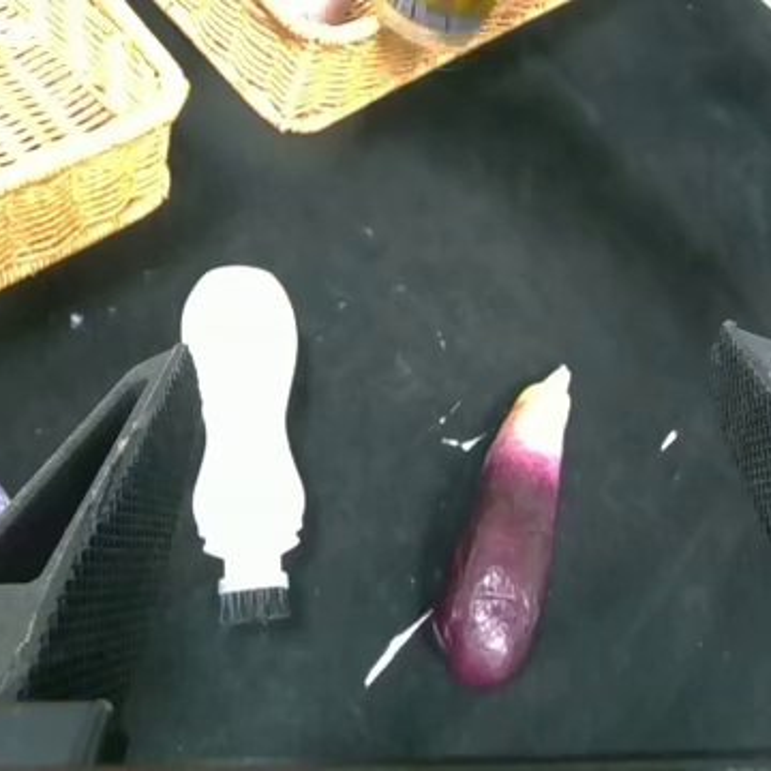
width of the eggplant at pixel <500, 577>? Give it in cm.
3.4 centimeters
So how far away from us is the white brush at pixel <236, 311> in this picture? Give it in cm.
30.0 centimeters
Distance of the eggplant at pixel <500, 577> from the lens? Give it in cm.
27.7 centimeters
